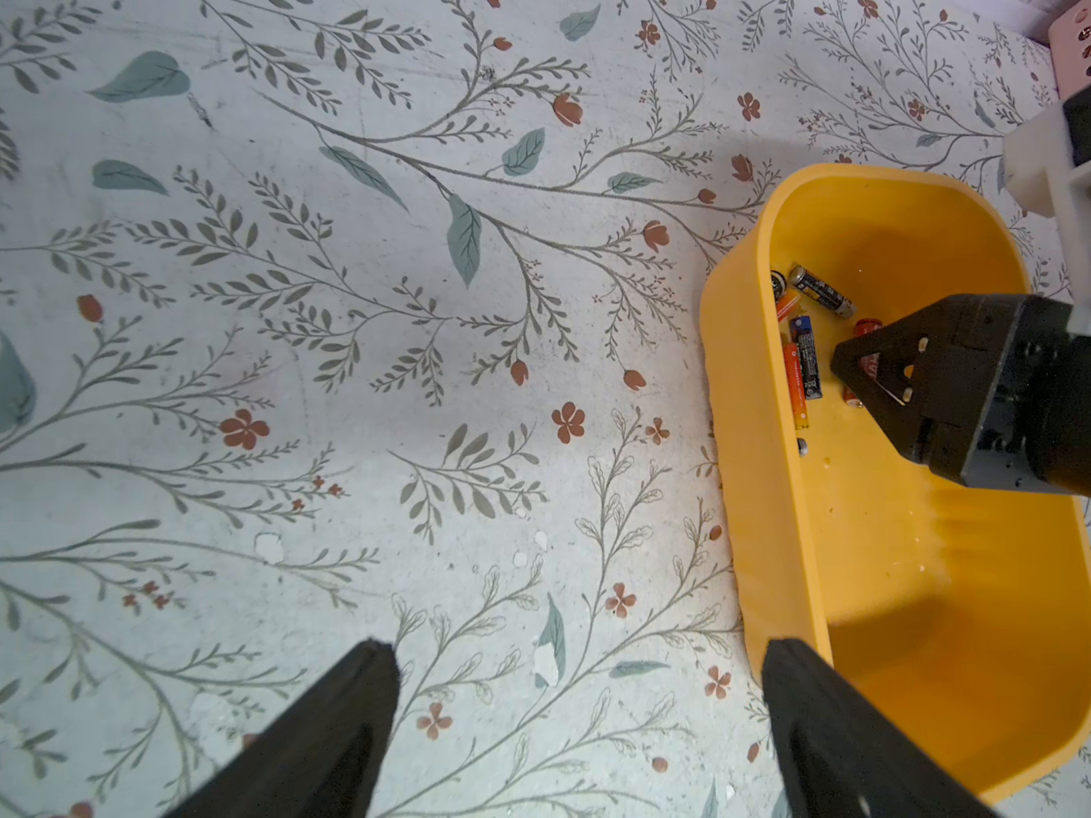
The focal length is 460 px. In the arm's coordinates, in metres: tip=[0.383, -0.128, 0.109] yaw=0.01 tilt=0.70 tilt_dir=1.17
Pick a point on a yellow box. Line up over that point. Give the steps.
Yellow box: pixel (935, 583)
Spot straight below the gripper: (517, 572)
Gap right in the picture ~ 0.233 m
Gap up in the picture ~ -0.017 m
Picture right, in the arm's axes = (cos(yaw), sin(yaw)) = (cos(0.01), sin(0.01)) = (1.000, 0.010)
Picture up, in the arm's axes = (-sin(yaw), cos(yaw)) = (-0.010, 1.000)
Move = gap right * picture right + gap up * picture up = 0.233 * (1.000, 0.010) + (-0.017) * (-0.010, 1.000) = (0.233, -0.015) m
Goal = tip + move = (0.383, -0.128) + (0.233, -0.015) = (0.616, -0.143) m
Distance to move = sqrt(0.233**2 + (-0.015)**2) = 0.233 m
Lined up to begin with (within 0.02 m)? 0.233 >= 0.02, so no
